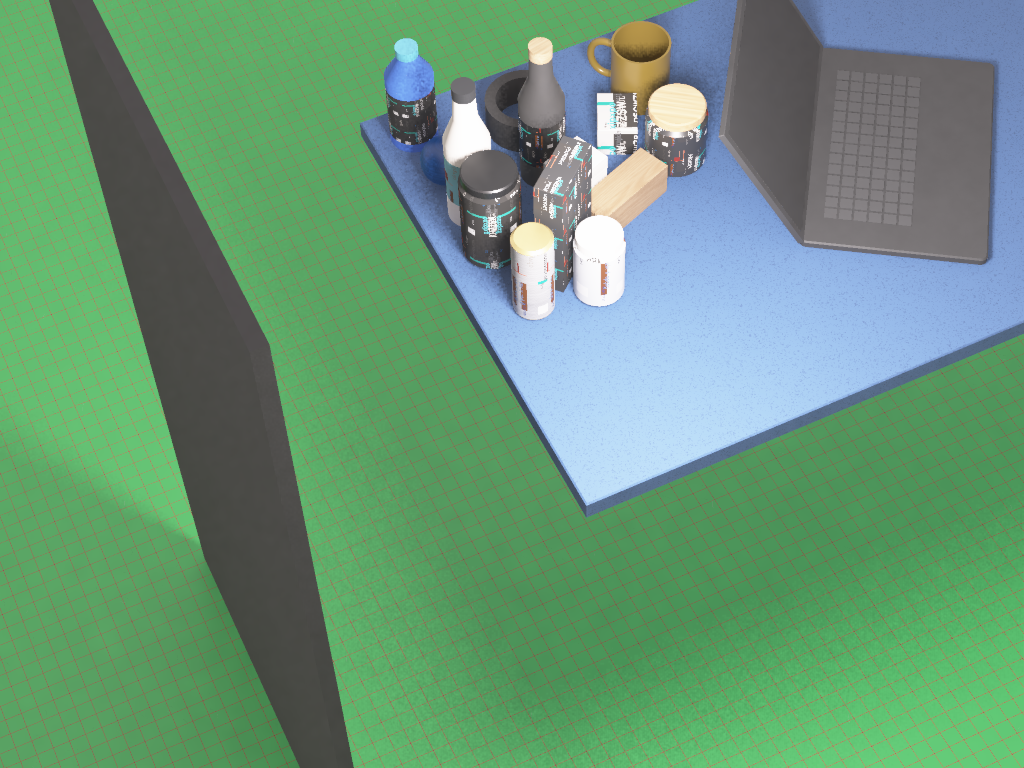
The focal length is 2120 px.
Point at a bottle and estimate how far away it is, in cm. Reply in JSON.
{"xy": [539, 111], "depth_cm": 266.0}
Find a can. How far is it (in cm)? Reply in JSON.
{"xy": [532, 270], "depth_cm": 256.3}
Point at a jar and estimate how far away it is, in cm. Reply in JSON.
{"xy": [489, 207], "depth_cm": 259.3}
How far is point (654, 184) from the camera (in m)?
2.728
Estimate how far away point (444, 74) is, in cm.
412.2
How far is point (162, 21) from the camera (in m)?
4.229
